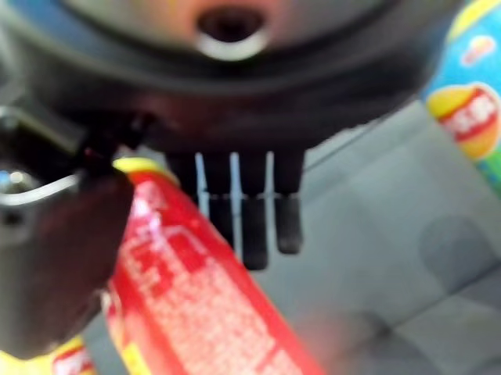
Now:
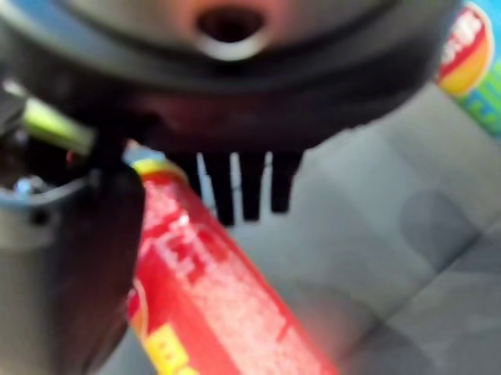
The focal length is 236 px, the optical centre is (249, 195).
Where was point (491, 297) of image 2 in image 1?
[487, 331]
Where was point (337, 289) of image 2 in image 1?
[347, 295]
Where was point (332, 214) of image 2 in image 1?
[353, 227]
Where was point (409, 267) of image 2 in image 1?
[421, 286]
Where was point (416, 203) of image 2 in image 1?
[440, 226]
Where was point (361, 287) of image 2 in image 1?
[370, 297]
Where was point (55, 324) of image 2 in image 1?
on the gripper
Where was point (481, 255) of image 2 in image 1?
[494, 286]
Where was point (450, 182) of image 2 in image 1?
[481, 209]
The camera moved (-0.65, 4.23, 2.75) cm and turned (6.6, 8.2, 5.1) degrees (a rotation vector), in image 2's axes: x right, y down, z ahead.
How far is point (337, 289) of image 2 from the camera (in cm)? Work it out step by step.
Same point in image 1: (347, 295)
Lens distortion: small
Corrected for the turn = (347, 295) rotated by (-6.6, -8.2, -5.1) degrees = (323, 315)
Shift in y = 315 - 289 = 26 px
Pixels from centre = 315 - 195 = 120 px
Depth = (focal length * move down - pixels from centre * move ahead) / shift = (236 * 4.23 - 120 * 2.75) / 26 = (998.28 - 330) / 26 = 668.28 / 26 = 25.7 cm
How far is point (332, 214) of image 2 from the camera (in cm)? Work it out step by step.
Same point in image 1: (353, 227)
Lens distortion: small
Corrected for the turn = (353, 227) rotated by (-6.6, -8.2, -5.1) degrees = (320, 245)
Shift in y = 245 - 214 = 31 px
Pixels from centre = 245 - 195 = 50 px
Depth = (focal length * move down - pixels from centre * move ahead) / shift = (236 * 4.23 - 50 * 2.75) / 31 = (998.28 - 137.5) / 31 = 860.78 / 31 = 27.8 cm
